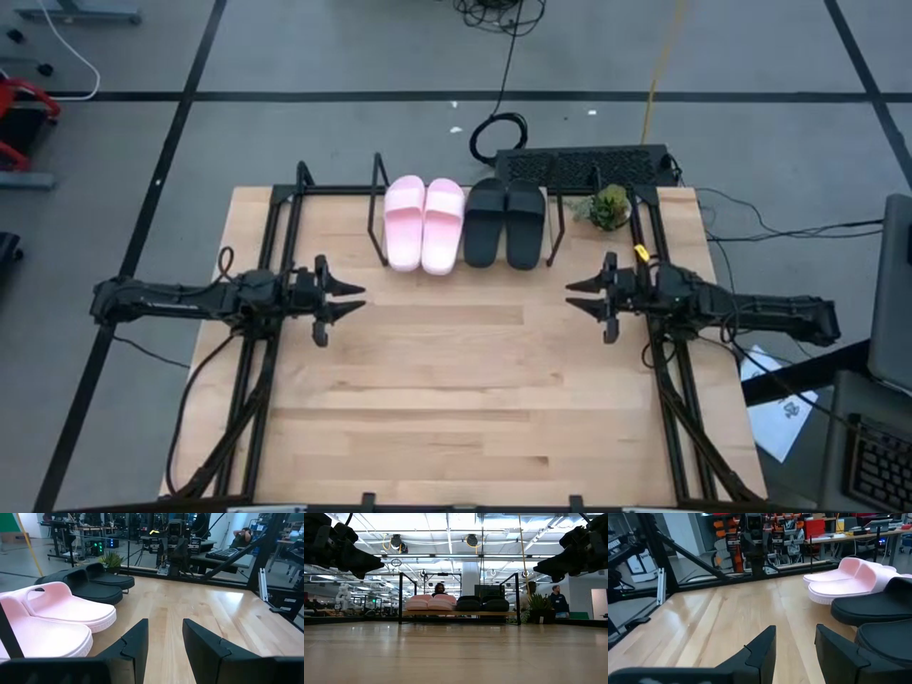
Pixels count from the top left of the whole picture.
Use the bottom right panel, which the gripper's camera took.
1. teleop check: sideways distance from claw to the black slides at <895, 617>?
[1] left: 173 millimeters
[2] right: 173 millimeters
[2]
2. Tool tip moves 200 millimeters along its heading. Still short of the black slides at <895, 617> afterwards?
[1] Yes
[2] No
[2]
